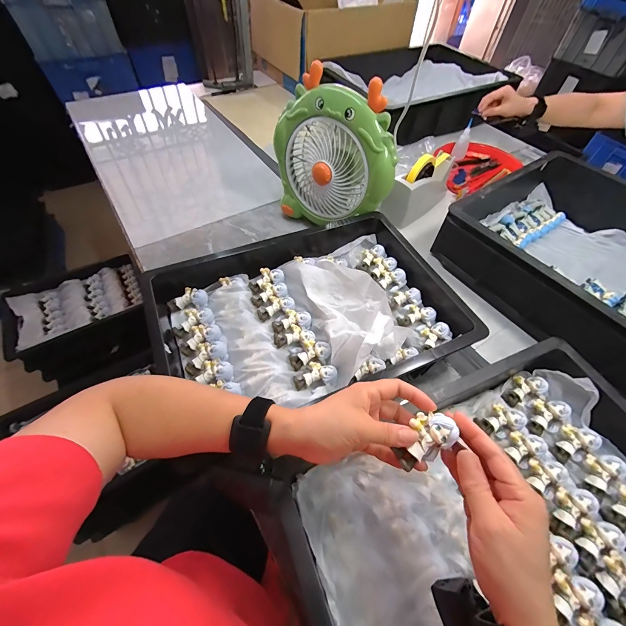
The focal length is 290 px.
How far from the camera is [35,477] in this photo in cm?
21.0

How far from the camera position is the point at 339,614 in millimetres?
292

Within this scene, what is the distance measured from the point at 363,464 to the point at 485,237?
0.438 meters

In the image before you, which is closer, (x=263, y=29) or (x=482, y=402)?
(x=482, y=402)

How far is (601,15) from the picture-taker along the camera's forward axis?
4.770 ft

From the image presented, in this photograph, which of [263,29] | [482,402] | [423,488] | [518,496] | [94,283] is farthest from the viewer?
[94,283]

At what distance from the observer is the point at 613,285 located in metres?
0.586

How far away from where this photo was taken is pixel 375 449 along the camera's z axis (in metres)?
0.294

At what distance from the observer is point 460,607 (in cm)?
25.2

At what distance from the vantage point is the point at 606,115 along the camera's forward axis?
0.785 meters

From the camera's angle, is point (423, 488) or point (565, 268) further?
point (565, 268)

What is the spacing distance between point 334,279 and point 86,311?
55.88 inches

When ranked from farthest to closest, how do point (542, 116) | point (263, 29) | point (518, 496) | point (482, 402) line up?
point (263, 29)
point (542, 116)
point (482, 402)
point (518, 496)

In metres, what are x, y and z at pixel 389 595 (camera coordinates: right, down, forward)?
(0.079, 0.292, 0.304)

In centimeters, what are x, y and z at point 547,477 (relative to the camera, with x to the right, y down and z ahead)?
(28.9, 20.2, 36.3)

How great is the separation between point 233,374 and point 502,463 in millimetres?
329

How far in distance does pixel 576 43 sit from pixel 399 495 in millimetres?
2433

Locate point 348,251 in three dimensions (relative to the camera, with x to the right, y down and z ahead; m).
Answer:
(0.072, -0.124, 0.593)

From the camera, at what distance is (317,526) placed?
0.337 m

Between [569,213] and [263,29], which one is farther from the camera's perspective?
[263,29]

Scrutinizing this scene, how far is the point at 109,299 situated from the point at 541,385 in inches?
63.28

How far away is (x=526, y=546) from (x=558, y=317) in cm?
44.0

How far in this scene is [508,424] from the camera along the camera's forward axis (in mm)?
398
